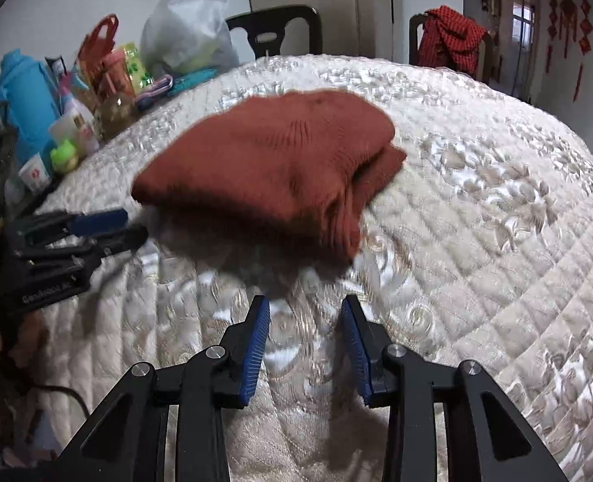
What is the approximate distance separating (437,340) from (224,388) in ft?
0.330

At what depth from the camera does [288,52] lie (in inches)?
27.45

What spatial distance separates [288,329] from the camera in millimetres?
122

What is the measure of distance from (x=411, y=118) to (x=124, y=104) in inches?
22.23

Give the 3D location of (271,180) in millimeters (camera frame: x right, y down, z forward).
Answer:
(-14, -33, 138)

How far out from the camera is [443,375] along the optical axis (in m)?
0.065

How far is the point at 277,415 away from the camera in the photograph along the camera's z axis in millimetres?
96

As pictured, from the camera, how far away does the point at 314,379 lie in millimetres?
105

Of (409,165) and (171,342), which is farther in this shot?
(409,165)

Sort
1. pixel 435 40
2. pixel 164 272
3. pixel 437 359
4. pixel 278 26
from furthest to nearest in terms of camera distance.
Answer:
1. pixel 435 40
2. pixel 278 26
3. pixel 164 272
4. pixel 437 359

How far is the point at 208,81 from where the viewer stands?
49.2cm

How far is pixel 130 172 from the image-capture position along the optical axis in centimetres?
25.7

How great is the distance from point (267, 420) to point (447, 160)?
9.47 inches

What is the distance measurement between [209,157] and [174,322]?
0.106m

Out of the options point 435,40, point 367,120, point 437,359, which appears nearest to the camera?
point 437,359

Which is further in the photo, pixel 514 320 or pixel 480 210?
pixel 480 210

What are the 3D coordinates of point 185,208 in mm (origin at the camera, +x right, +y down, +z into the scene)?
(-90, -26, 191)

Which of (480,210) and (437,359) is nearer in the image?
(437,359)

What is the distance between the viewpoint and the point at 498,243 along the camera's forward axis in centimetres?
13.5

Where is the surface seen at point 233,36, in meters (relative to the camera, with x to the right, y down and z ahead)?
(-0.232, -0.729, 0.672)

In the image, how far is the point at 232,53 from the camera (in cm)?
67.1

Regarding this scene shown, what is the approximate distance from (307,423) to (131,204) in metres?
0.235

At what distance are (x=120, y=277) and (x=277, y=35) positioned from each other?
88.5cm
